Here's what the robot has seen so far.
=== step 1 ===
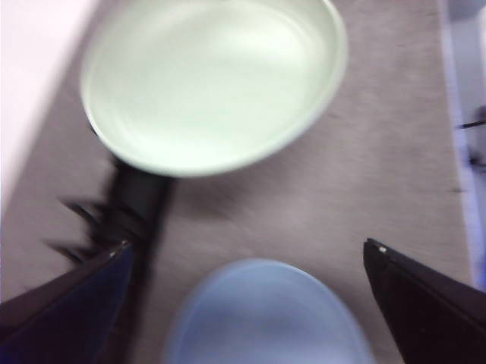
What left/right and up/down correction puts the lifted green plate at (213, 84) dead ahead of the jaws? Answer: Left 1.3in, up 1.8in.
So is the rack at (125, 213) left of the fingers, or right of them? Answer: Left.
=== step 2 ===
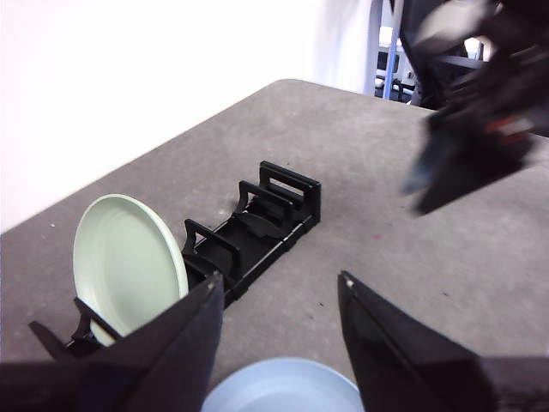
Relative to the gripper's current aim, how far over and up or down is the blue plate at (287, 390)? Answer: Right 0.3in, down 10.6in.
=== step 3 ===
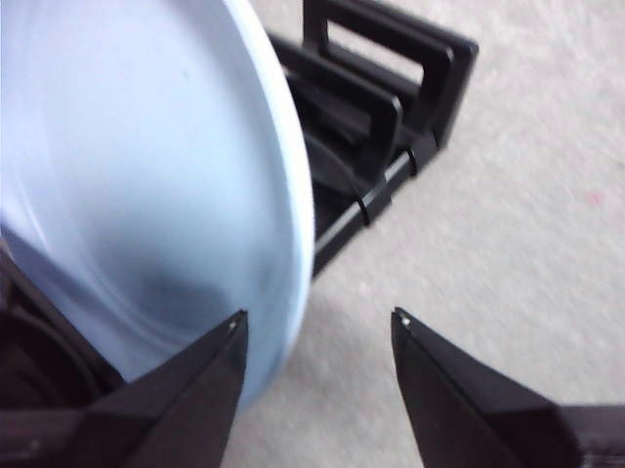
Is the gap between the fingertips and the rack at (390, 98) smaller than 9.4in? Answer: Yes.
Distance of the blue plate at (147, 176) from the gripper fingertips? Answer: Roughly 3.7in.
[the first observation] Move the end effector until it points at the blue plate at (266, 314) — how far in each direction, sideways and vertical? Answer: Right 0.7in, down 6.9in.
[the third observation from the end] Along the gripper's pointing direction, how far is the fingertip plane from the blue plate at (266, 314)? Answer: Roughly 6.6in.
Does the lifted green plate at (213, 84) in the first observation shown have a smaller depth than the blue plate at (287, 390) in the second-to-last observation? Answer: Yes.
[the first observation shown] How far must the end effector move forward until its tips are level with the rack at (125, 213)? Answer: Roughly 11.1in.
